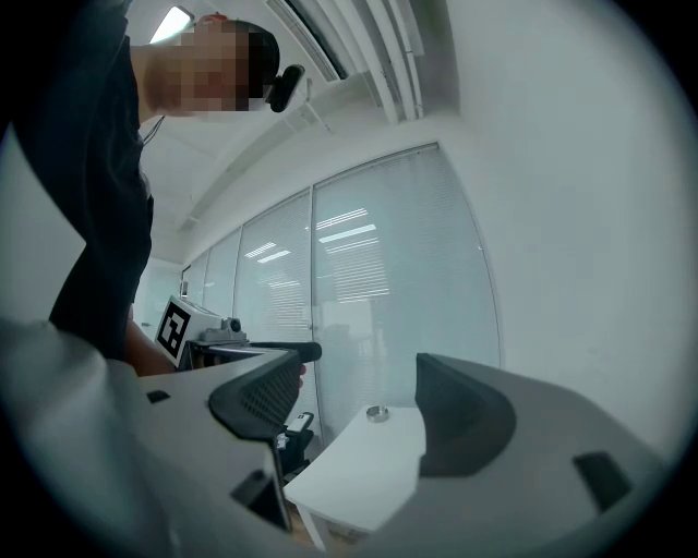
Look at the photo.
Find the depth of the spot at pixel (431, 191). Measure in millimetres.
904 mm
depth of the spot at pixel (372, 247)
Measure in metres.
0.999 m
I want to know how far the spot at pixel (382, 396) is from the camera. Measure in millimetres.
799 mm
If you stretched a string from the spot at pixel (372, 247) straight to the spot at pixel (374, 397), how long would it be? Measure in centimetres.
88.8 cm
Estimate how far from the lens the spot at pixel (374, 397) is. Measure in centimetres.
81.3 cm
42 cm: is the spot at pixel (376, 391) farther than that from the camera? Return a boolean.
true
